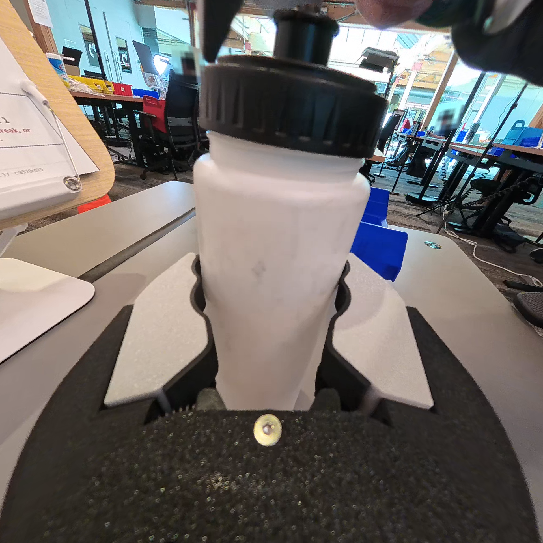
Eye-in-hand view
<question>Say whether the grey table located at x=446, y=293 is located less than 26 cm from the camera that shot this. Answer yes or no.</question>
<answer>No</answer>
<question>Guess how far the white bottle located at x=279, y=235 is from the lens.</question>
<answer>7.3 cm</answer>
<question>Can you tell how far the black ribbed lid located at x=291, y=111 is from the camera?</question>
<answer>5.8 cm</answer>
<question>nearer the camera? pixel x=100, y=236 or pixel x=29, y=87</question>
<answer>Pixel x=29, y=87</answer>
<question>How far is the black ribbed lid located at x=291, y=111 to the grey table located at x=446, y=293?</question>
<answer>41.2 cm</answer>
